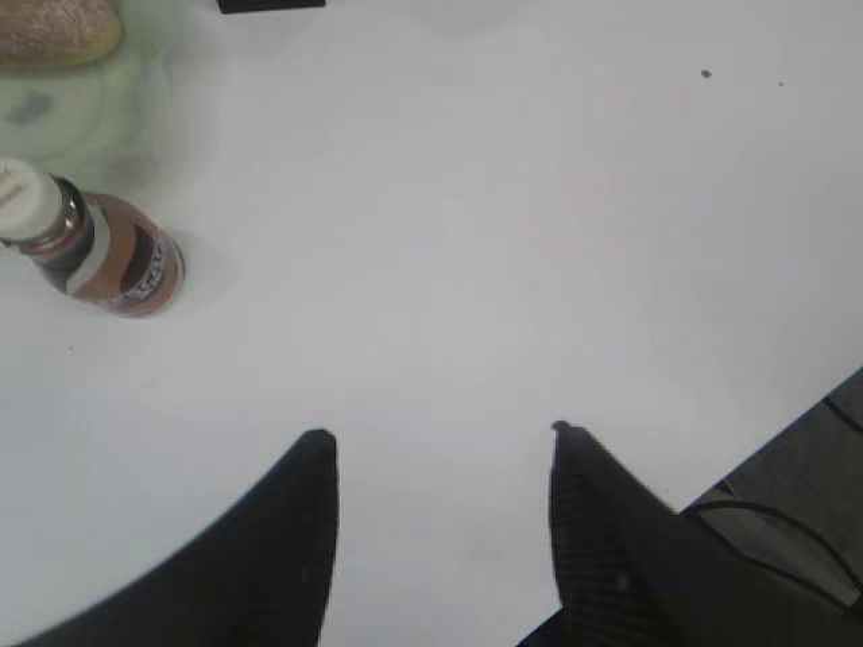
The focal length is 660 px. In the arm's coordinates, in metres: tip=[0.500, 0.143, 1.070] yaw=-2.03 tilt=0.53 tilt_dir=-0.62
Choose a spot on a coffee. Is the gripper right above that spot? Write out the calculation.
Coffee: pixel (101, 250)
Where the gripper would land: (390, 424)
Gap right in the picture ≈ -0.142 m
Gap up in the picture ≈ 0.084 m
Picture right, in the arm's axes = (cos(yaw), sin(yaw)) = (cos(-2.03), sin(-2.03)) = (-0.443, -0.896)
Picture up, in the arm's axes = (-sin(yaw), cos(yaw)) = (0.896, -0.443)
Move = gap right × picture right + gap up × picture up = -0.142 × (-0.443, -0.896) + 0.084 × (0.896, -0.443) = (0.138, 0.090) m
New position = tip + move = (0.500, 0.143) + (0.138, 0.090) = (0.638, 0.233) m
Length of the move = √(0.138² + 0.090²) = 0.165 m
Lined up (within 0.02 m)? 0.165 ≥ 0.02, so no
